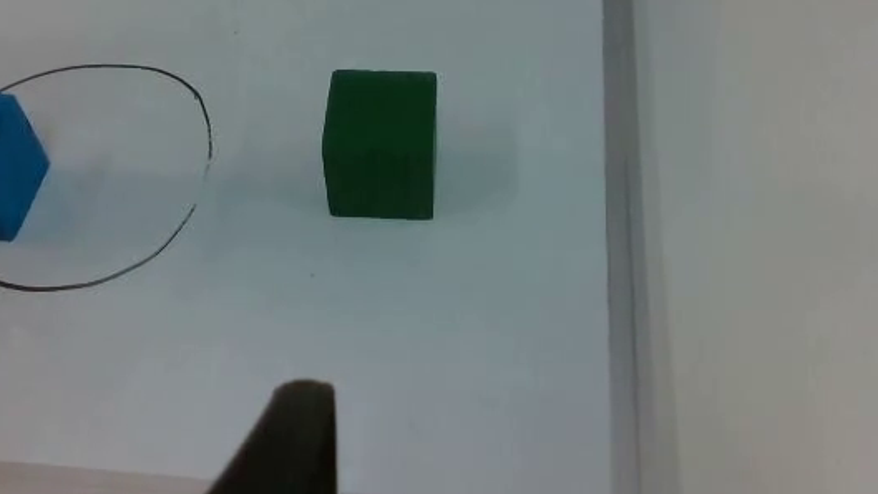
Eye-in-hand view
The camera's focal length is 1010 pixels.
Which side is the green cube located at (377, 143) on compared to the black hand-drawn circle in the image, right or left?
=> Right
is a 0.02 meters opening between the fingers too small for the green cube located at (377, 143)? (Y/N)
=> Y
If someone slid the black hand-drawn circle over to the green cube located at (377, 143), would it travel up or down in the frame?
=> Down
